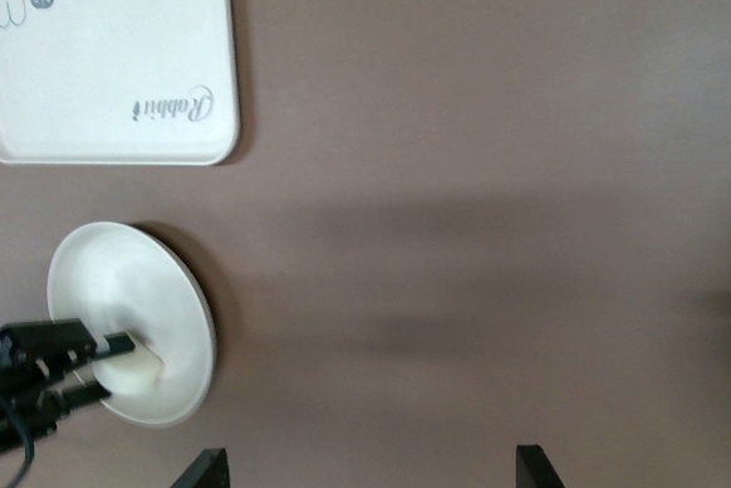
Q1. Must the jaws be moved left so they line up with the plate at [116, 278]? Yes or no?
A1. yes

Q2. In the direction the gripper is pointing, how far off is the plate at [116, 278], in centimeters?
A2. 30.7

